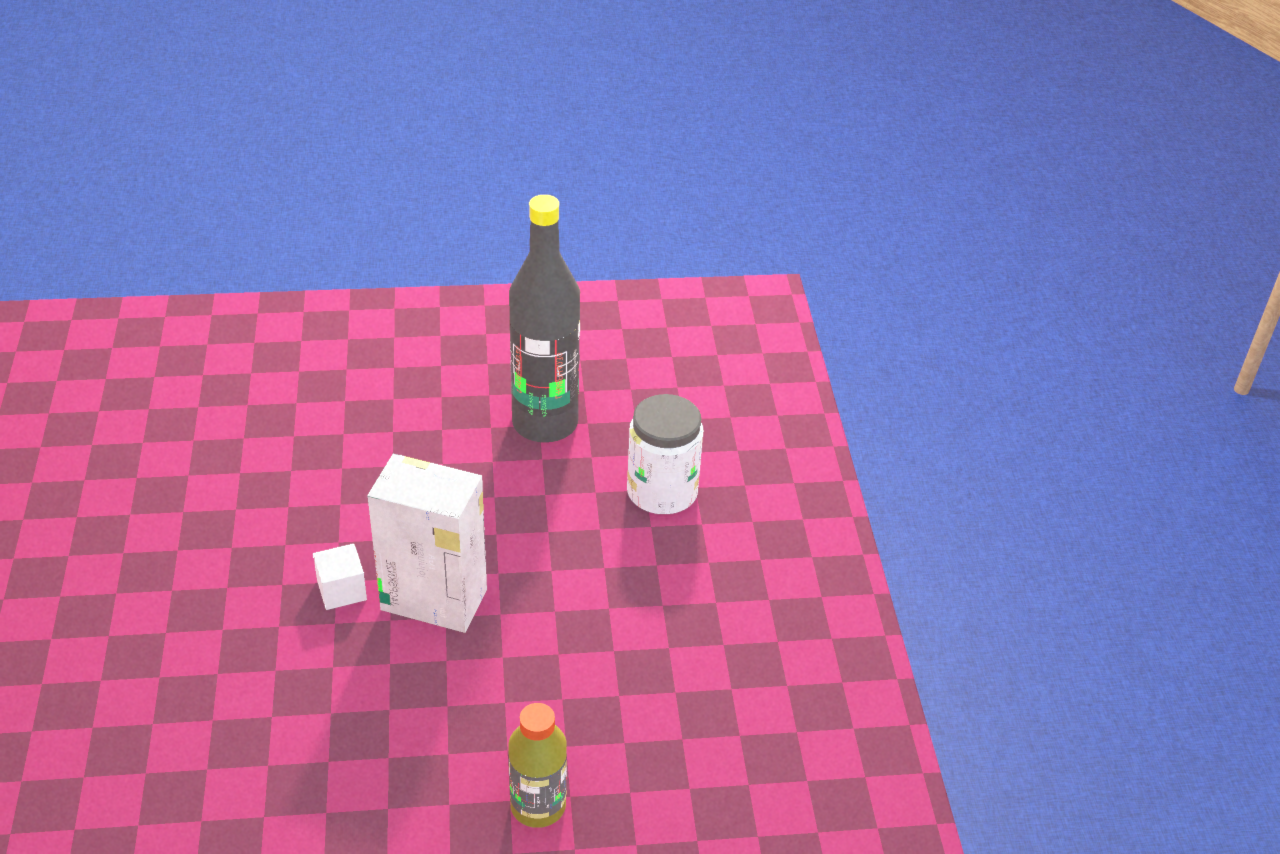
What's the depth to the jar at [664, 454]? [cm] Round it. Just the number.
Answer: 166
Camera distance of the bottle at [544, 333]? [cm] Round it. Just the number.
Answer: 169
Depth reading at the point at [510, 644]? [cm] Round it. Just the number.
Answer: 159
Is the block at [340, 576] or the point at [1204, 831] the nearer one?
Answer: block at [340, 576]
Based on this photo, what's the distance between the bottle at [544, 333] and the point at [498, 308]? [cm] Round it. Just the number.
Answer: 29
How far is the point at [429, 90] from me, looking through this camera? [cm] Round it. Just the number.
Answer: 369
